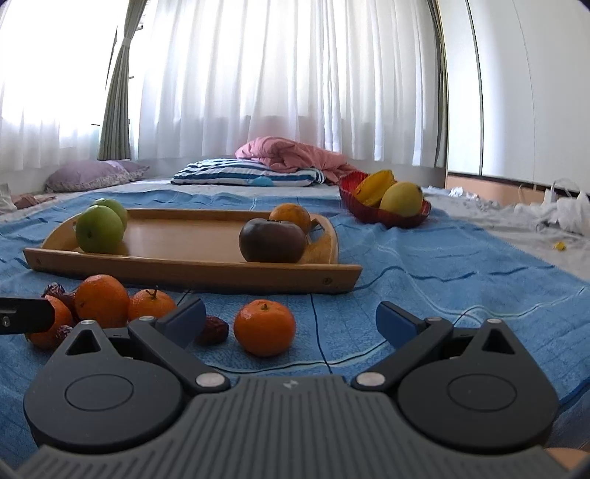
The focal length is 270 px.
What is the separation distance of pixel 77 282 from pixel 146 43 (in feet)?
6.804

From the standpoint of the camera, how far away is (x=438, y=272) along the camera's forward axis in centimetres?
29.0

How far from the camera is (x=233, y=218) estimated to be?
461 millimetres

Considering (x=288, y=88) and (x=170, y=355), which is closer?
(x=170, y=355)

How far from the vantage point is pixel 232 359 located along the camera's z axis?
14.1cm

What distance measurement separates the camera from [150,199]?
2.112ft

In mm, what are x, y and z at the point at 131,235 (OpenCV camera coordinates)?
(-235, 1, 352)

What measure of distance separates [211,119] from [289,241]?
5.506 ft

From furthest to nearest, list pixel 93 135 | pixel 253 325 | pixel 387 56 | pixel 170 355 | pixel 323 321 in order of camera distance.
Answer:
1. pixel 387 56
2. pixel 93 135
3. pixel 323 321
4. pixel 253 325
5. pixel 170 355

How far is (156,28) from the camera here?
140.2 centimetres

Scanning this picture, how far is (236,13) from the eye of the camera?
56.47 inches

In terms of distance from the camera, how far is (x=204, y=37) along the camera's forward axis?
1.466 meters

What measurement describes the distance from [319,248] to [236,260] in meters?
0.088

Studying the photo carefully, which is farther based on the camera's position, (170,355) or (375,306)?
(375,306)

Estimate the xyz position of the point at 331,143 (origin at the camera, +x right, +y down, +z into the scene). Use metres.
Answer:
(0.253, -0.592, 1.704)

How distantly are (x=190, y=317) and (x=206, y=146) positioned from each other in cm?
177.0

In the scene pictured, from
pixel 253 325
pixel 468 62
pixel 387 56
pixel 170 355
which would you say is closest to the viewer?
pixel 170 355

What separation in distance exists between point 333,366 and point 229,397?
0.331 ft

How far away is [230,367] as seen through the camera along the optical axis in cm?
13.5

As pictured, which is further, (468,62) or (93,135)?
(93,135)

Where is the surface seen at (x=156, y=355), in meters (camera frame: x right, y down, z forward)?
(-0.037, 0.033, 0.063)

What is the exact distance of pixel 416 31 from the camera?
1.486m

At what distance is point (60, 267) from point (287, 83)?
174.0 centimetres
